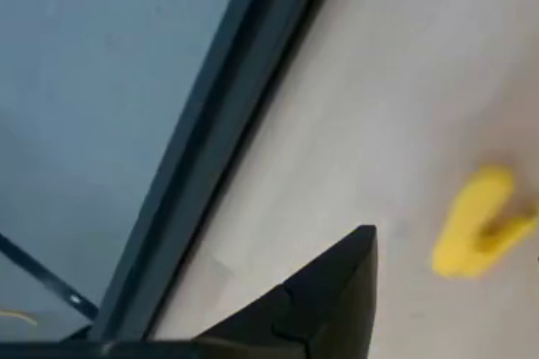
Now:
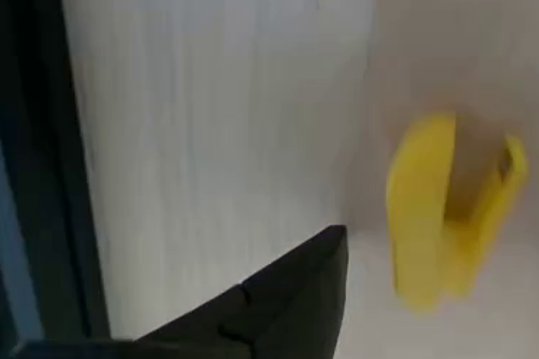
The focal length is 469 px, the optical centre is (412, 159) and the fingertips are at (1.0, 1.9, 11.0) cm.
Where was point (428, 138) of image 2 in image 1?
[483, 190]
